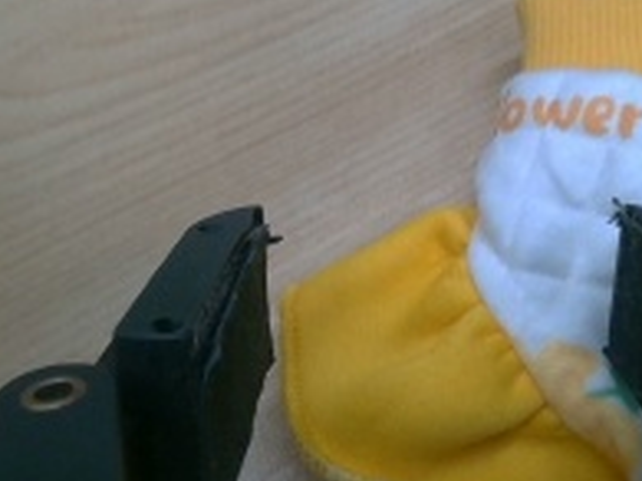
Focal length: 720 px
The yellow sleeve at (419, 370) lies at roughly 9.5 cm from the camera.
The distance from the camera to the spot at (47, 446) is 6.1 cm.
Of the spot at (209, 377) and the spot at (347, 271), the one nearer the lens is the spot at (209, 377).
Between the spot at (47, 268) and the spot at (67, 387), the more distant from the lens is the spot at (47, 268).
